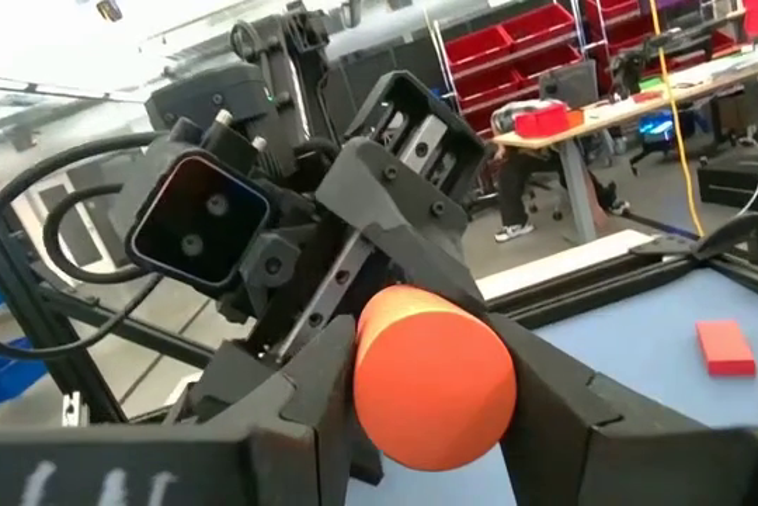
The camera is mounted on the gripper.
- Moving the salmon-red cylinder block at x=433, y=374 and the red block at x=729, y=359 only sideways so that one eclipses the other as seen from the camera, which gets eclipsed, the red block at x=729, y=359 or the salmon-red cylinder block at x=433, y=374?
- the red block
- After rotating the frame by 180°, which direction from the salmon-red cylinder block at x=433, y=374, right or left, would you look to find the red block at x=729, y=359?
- left
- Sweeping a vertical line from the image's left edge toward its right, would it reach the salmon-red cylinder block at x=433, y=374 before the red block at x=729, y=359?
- yes
